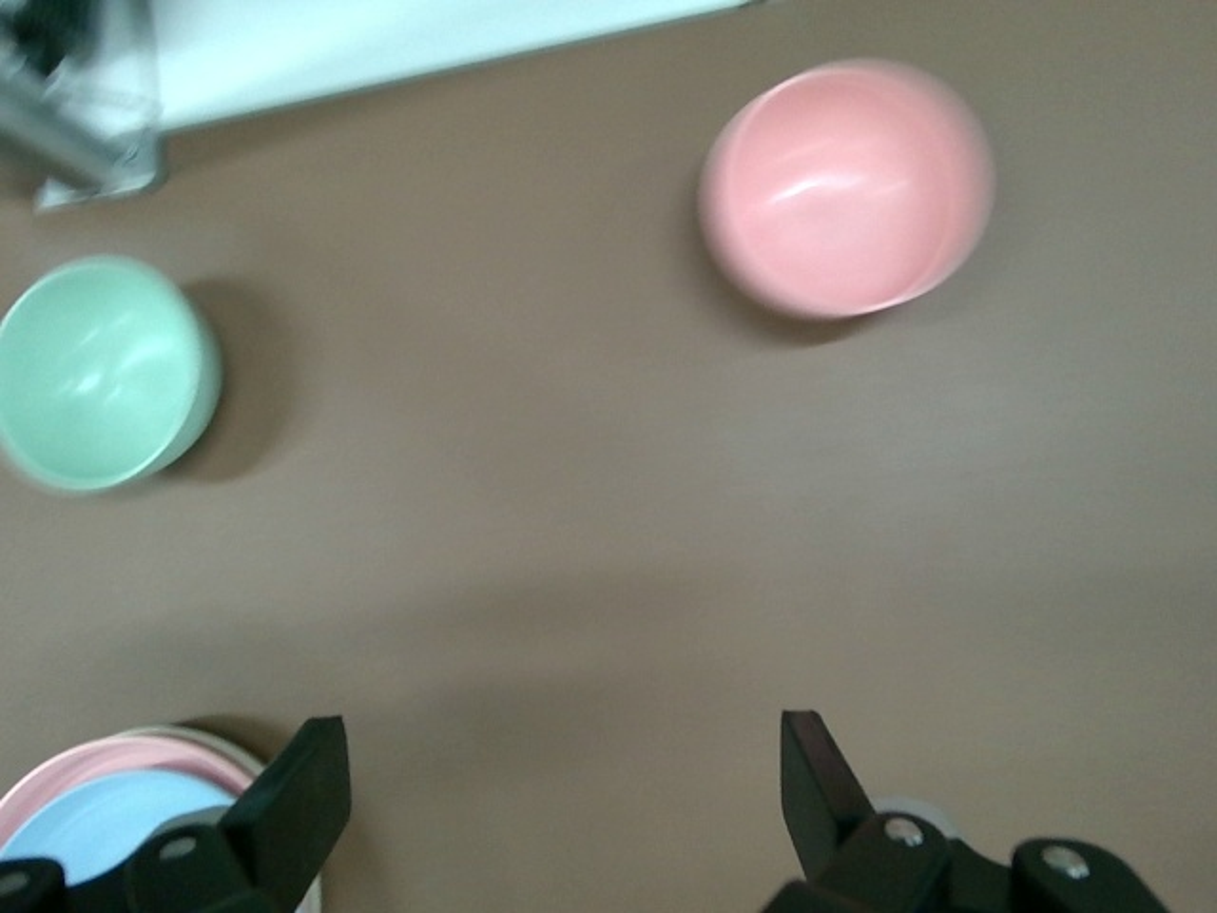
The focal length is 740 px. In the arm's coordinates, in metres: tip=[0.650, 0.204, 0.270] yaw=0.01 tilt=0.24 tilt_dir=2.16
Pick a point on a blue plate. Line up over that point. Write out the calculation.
Blue plate: pixel (90, 822)
Where the gripper would land: (653, 601)
Error right in the image ≈ -0.328 m
Error up in the image ≈ -0.126 m
Image right, in the arm's axes = (cos(yaw), sin(yaw)) = (cos(0.01), sin(0.01)) = (1.000, 0.010)
Image up, in the arm's axes = (-sin(yaw), cos(yaw)) = (-0.010, 1.000)
Move = error right · image right + error up · image up = -0.328 · (1.000, 0.010) + (-0.126) · (-0.010, 1.000) = (-0.327, -0.129) m
Target = tip + move = (0.650, 0.204) + (-0.327, -0.129) = (0.323, 0.075) m
Length of the move = √((-0.327)² + (-0.129)²) = 0.352 m
Lined up to begin with (within 0.02 m)? 0.352 ≥ 0.02, so no
